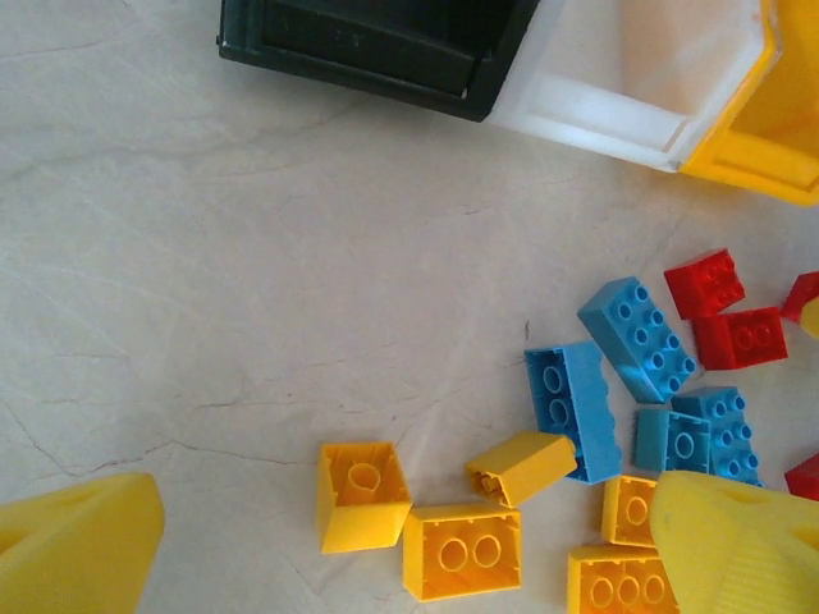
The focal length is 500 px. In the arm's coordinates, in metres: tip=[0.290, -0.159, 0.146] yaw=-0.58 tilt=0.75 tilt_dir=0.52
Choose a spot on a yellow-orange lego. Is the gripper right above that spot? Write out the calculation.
Yellow-orange lego: at (362, 502)
Spot straight below the gripper: (286, 449)
Gap right in the image ≈ 0.028 m
Gap up in the image ≈ -0.020 m
Image right, in the arm's axes = (cos(yaw), sin(yaw)) = (cos(-0.58), sin(-0.58)) = (0.836, -0.548)
Image up, in the arm's axes = (-sin(yaw), cos(yaw)) = (0.548, 0.836)
Move = gap right * image right + gap up * image up = 0.028 * (0.836, -0.548) + (-0.020) * (0.548, 0.836) = (0.012, -0.032) m
New position = tip + move = (0.290, -0.159) + (0.012, -0.032) = (0.302, -0.191) m
Distance to move = sqrt(0.012^2 + (-0.032)^2) = 0.034 m
Lined up (within 0.02 m)? 0.034 >= 0.02, so no
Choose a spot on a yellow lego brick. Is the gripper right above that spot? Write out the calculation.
Yellow lego brick: at (462, 549)
Spot straight below the gripper: (286, 449)
Gap right in the image ≈ 0.071 m
Gap up in the image ≈ -0.042 m
Image right, in the arm's axes = (cos(yaw), sin(yaw)) = (cos(-0.58), sin(-0.58)) = (0.836, -0.548)
Image up, in the arm's axes = (-sin(yaw), cos(yaw)) = (0.548, 0.836)
Move = gap right * image right + gap up * image up = 0.071 * (0.836, -0.548) + (-0.042) * (0.548, 0.836) = (0.036, -0.074) m
New position = tip + move = (0.290, -0.159) + (0.036, -0.074) = (0.326, -0.233) m
Distance to move = sqrt(0.036^2 + (-0.074)^2) = 0.082 m
Lined up (within 0.02 m)? 0.082 >= 0.02, so no
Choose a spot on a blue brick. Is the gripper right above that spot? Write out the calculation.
Blue brick: at (570, 390)
Spot straight below the gripper: (286, 449)
Gap right in the image ≈ 0.130 m
Gap up in the image ≈ 0.023 m
Image right, in the arm's axes = (cos(yaw), sin(yaw)) = (cos(-0.58), sin(-0.58)) = (0.836, -0.548)
Image up, in the arm's axes = (-sin(yaw), cos(yaw)) = (0.548, 0.836)
Move = gap right * image right + gap up * image up = 0.130 * (0.836, -0.548) + 0.023 * (0.548, 0.836) = (0.121, -0.052) m
New position = tip + move = (0.290, -0.159) + (0.121, -0.052) = (0.411, -0.211) m
Distance to move = sqrt(0.121^2 + (-0.052)^2) = 0.132 m
Lined up (within 0.02 m)? 0.132 >= 0.02, so no
